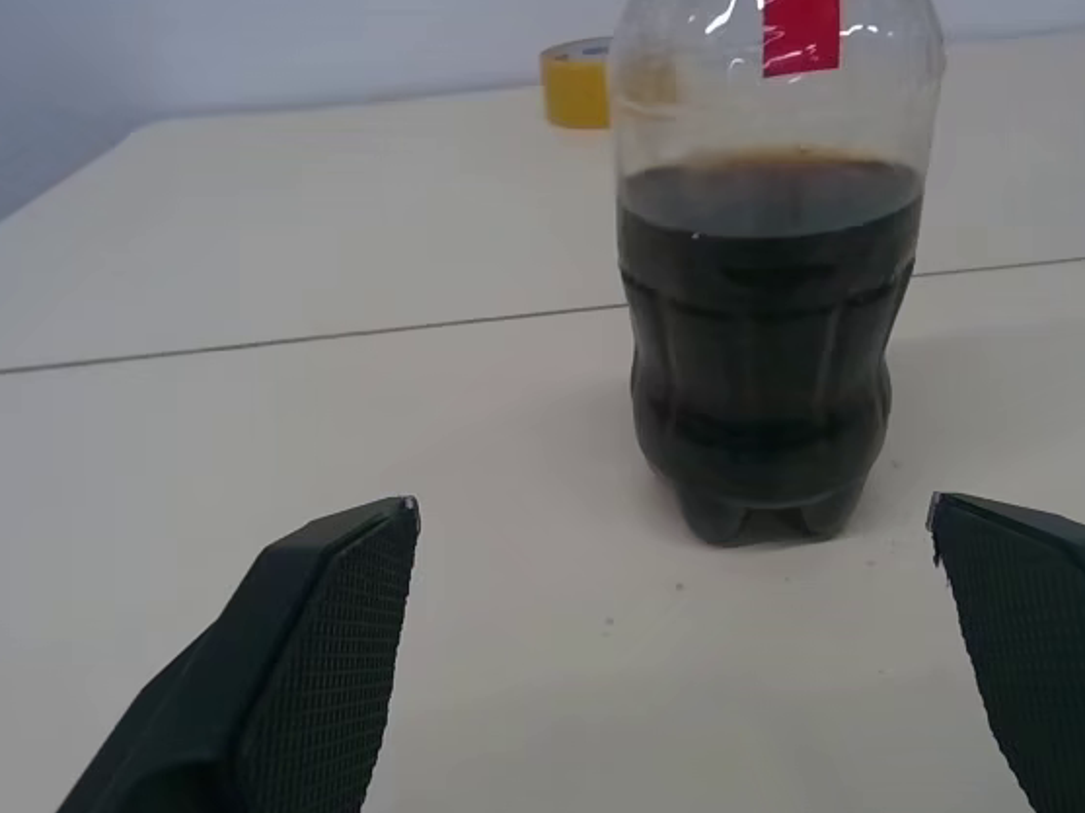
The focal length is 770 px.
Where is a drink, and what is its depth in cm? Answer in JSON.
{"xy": [766, 260], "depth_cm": 14.8}
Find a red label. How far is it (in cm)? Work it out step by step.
Location: (801, 4)
Edge pixels: (764, 27), (840, 27)
Span in the image = 840 - 764 = 76 px
Physical span ≈ 1.4 cm
Depth = focal length × physical span / span in the image = 770 × 1.4 / 76 = 14.2 cm
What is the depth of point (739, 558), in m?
0.195
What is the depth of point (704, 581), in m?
0.190
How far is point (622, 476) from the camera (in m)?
0.219
